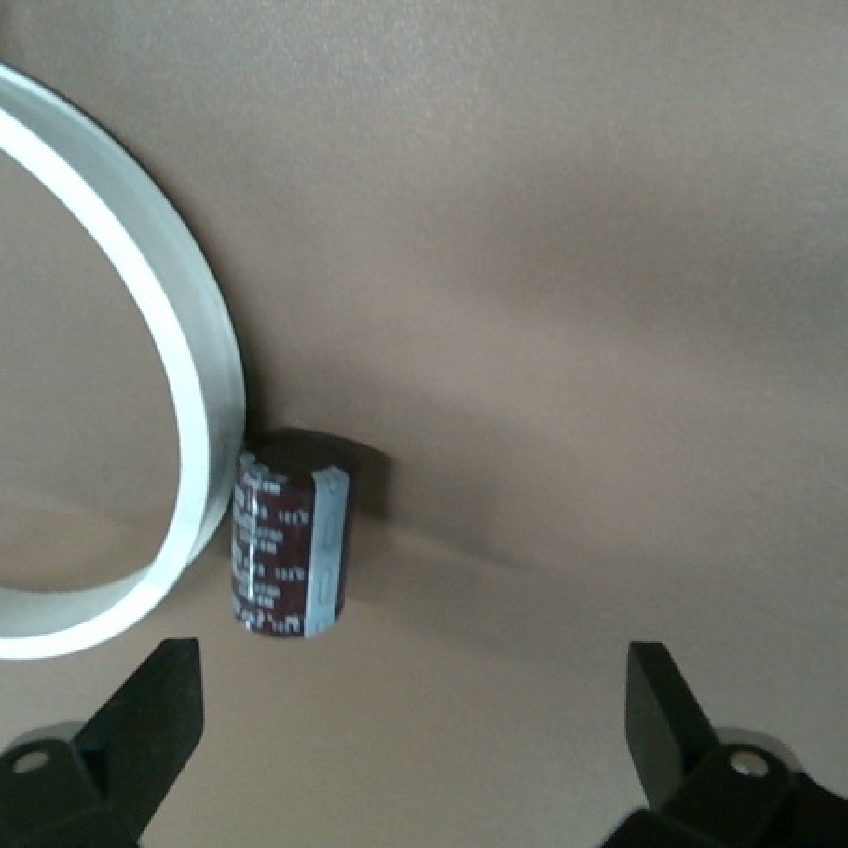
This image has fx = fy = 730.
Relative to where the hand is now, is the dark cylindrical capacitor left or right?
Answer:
left
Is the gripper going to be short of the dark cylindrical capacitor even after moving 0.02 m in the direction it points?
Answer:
Nope.
